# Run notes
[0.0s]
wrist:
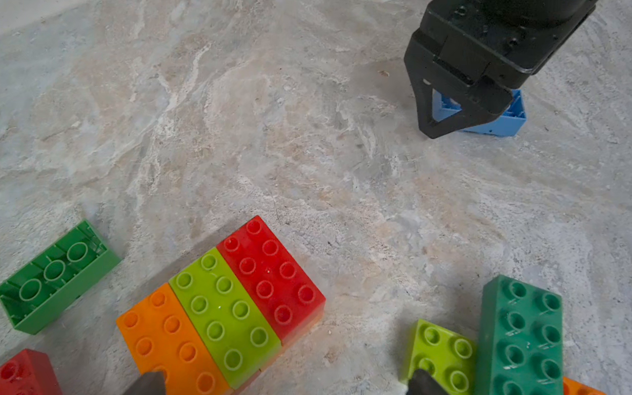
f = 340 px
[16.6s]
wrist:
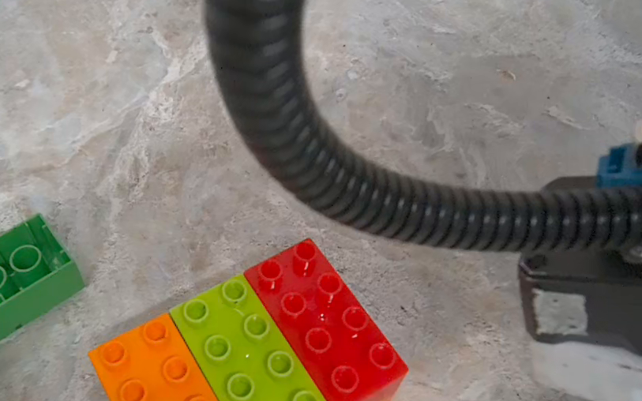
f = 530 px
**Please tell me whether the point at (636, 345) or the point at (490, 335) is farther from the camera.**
point at (490, 335)

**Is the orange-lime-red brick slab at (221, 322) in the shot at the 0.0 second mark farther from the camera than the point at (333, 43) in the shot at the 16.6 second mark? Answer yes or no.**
no

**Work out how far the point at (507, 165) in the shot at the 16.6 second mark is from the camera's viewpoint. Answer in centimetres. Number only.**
30

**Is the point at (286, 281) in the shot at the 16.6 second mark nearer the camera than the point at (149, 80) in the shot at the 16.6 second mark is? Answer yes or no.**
yes

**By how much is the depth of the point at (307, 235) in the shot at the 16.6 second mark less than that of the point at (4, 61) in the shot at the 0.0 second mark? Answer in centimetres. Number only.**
6

